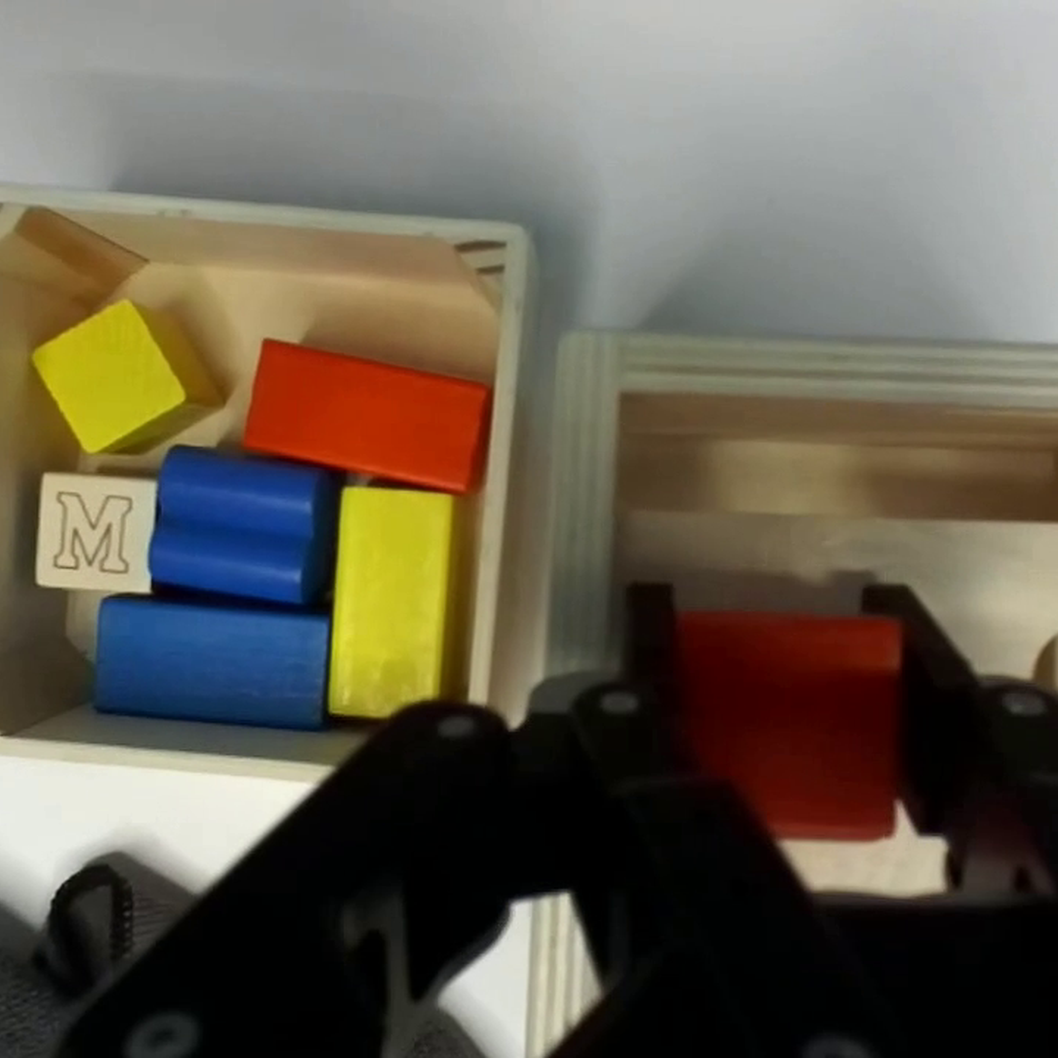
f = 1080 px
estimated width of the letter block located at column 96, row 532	3.0 cm.
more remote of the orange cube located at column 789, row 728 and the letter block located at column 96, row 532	The letter block.
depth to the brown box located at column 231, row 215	24.9 cm.
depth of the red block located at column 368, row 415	27.8 cm.
